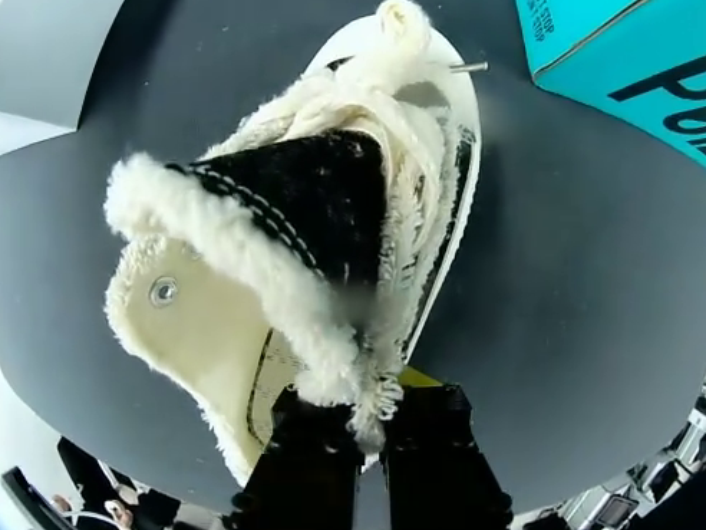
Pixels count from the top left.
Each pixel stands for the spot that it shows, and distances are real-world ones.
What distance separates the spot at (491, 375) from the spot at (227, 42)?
Roughly 0.281 m.
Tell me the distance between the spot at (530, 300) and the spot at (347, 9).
Roughly 0.220 m.
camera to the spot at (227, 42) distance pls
Roughly 0.148 m.
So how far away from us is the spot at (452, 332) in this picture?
Roughly 0.170 m.
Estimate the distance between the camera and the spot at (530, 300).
Roughly 0.165 m.
